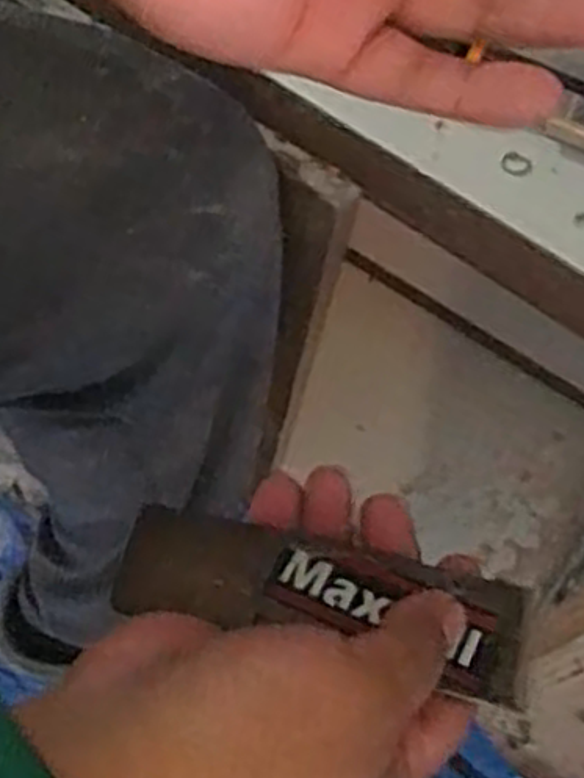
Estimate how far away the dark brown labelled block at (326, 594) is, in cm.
33.8
